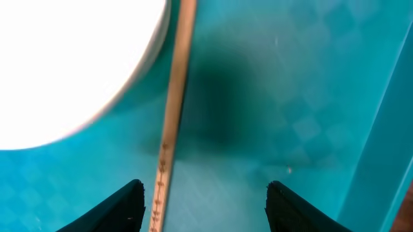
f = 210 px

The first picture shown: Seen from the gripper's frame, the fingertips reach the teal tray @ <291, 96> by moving forty-four millimetres to the right, thirty-six millimetres up and twenty-eight millimetres forward.
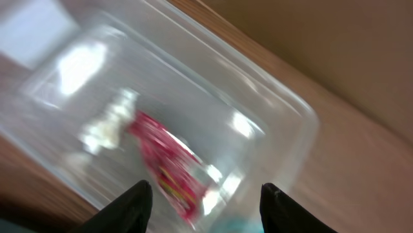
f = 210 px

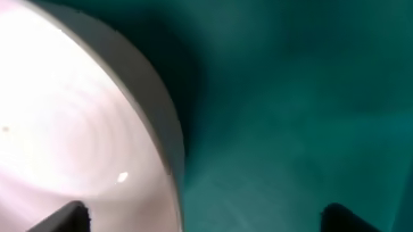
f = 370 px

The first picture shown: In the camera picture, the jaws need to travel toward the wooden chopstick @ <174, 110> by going up.
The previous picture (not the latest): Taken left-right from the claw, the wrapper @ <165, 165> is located fifty-two millimetres to the left.
